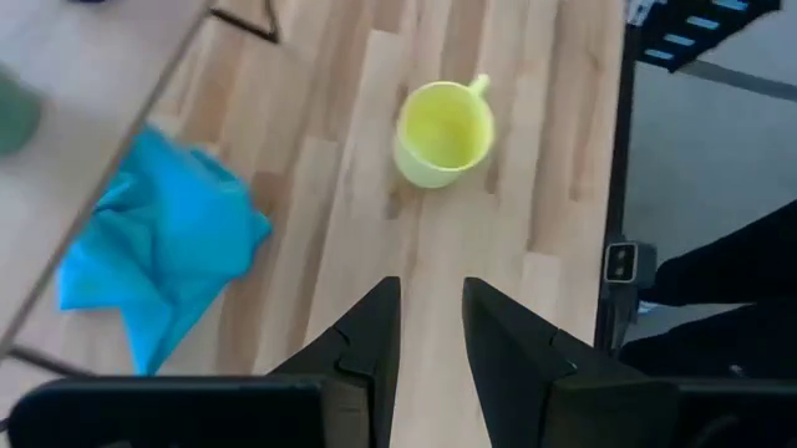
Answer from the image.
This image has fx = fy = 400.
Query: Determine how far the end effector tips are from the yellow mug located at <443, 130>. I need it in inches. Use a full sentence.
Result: The yellow mug located at <443, 130> is located 14.4 inches from the end effector's fingertips.
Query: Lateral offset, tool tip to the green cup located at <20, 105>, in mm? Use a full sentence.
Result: The TCP must translate sideways to align with the green cup located at <20, 105>, by 246 millimeters left.
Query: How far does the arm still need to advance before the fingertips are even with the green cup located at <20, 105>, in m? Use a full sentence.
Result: To be level with the green cup located at <20, 105>, the gripper must still advance 0.160 meters.
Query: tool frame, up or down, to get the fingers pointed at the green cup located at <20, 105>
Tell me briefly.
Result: Move the gripper up.
